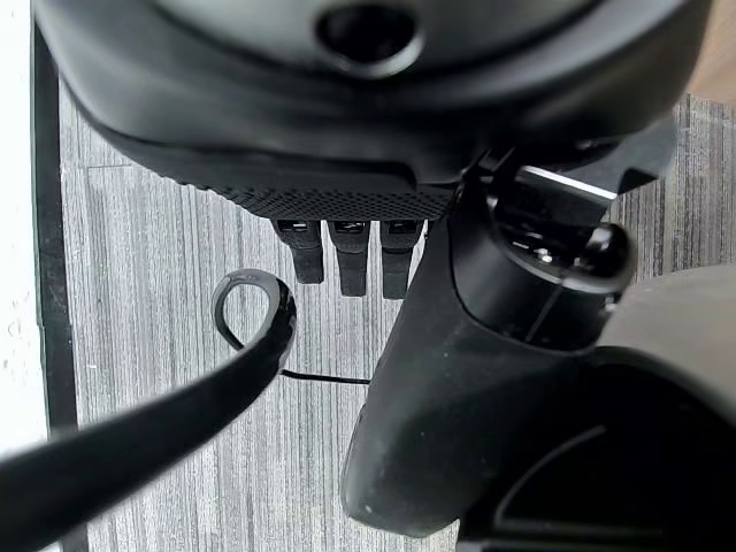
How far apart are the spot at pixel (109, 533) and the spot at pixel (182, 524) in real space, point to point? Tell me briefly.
Just about 15.4 centimeters.
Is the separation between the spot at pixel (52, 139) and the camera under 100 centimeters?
Yep.
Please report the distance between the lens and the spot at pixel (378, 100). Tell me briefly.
Roughly 4.7 centimeters from the viewpoint.
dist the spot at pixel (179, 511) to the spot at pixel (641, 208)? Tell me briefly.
I get 94.0 centimeters.
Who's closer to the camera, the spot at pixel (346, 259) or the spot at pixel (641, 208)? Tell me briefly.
Pretty sure it's the spot at pixel (346, 259).
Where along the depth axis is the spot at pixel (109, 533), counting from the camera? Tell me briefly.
I'd estimate 65.0 centimeters.
